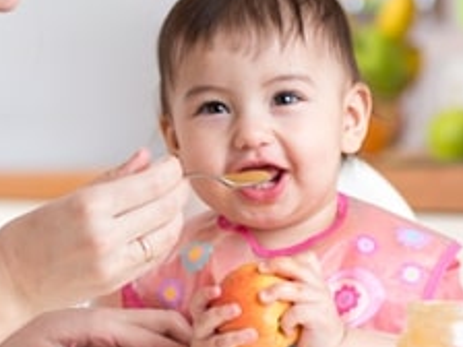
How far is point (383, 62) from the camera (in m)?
2.957
